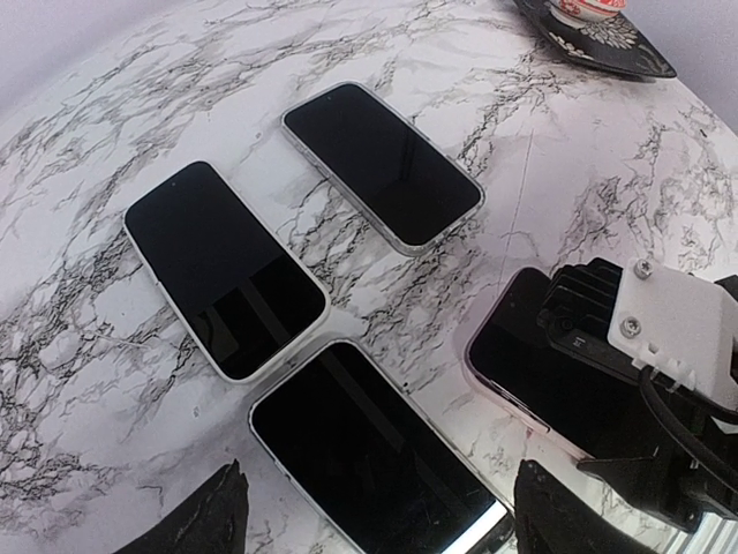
<question>The point at (x=432, y=287) is how far from the camera?</question>
<answer>9.2 inches</answer>
<question>Estimate the camera's range to the point at (x=239, y=269).</question>
<answer>8.5 inches</answer>
<question>Estimate depth: the point at (x=585, y=394).</question>
<answer>7.7 inches</answer>
<question>Can you tell how far the point at (x=662, y=128) is from the camera?</question>
<answer>12.6 inches</answer>
<question>Judging from the image, how far is the point at (x=239, y=269) from the point at (x=662, y=128)?</question>
<answer>17.1 inches</answer>
